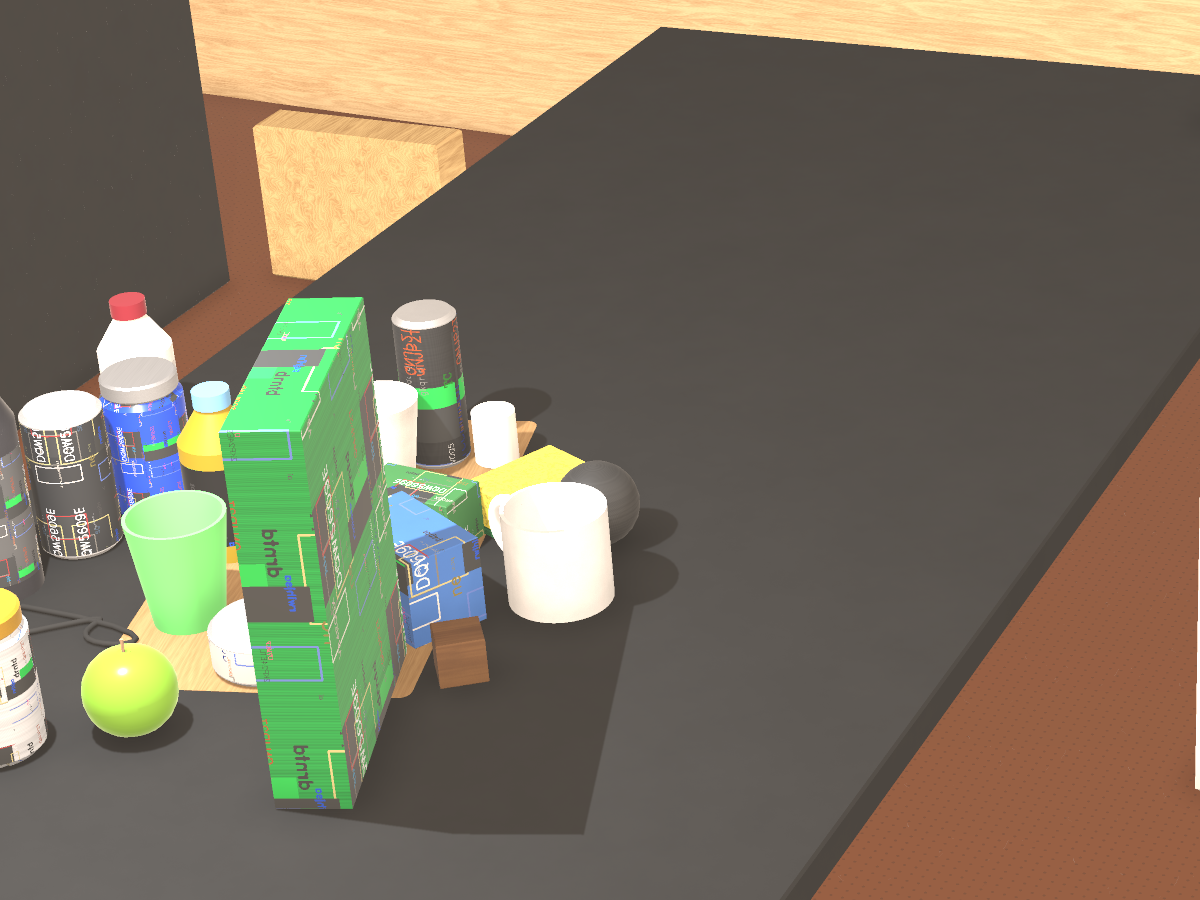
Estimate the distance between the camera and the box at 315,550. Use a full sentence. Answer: The camera is separated from the box at 315,550 by 1.90 m.
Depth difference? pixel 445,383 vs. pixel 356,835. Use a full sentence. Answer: With pixel 356,835 set to zero depth, pixel 445,383 sits at 0.44 m.
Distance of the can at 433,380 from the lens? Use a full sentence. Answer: The camera is separated from the can at 433,380 by 2.40 m.
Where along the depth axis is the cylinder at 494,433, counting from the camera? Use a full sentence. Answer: The cylinder at 494,433 lies at roughly 2.42 m from the camera.
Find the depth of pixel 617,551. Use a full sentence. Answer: The depth of pixel 617,551 is 2.29 m.
